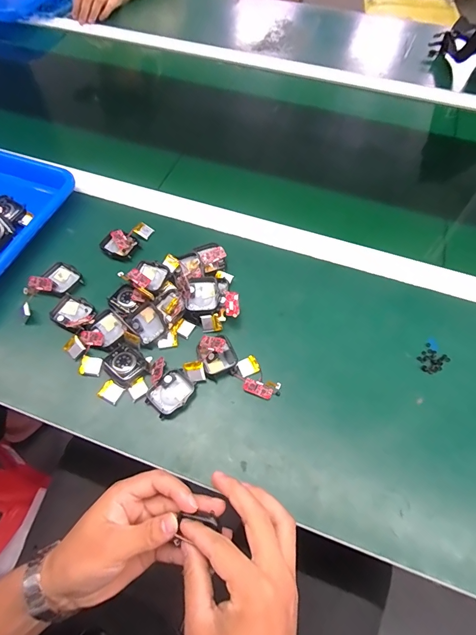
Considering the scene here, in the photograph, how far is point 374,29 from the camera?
3.811 ft

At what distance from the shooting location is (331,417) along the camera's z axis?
0.368 m

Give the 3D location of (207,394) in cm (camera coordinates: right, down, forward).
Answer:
(-3.2, 8.1, 37.8)

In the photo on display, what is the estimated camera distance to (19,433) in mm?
989

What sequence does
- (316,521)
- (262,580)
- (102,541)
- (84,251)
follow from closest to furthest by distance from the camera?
1. (262,580)
2. (102,541)
3. (316,521)
4. (84,251)

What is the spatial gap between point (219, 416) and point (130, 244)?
248 mm

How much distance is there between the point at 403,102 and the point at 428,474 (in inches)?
28.07

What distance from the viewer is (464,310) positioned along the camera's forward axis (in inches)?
16.70

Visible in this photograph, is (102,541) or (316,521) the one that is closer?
(102,541)

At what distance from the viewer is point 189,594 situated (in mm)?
259

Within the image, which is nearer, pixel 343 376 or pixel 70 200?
pixel 343 376

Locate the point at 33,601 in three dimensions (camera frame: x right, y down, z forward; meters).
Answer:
(-0.159, 0.221, 0.281)

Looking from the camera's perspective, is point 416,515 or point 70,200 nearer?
point 416,515

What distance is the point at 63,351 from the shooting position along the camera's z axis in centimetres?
39.5

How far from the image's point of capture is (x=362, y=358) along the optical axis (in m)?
0.397

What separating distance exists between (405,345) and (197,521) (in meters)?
0.282

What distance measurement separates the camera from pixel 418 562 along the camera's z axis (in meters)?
0.310

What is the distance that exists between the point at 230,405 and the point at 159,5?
1.087 m

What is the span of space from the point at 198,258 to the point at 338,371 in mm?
210

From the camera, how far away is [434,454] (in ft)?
1.147

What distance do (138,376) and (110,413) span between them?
4.5 cm

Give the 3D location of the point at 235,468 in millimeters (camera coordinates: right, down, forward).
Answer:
(-2, 143, 342)

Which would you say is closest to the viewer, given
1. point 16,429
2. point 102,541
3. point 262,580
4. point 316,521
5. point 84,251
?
point 262,580
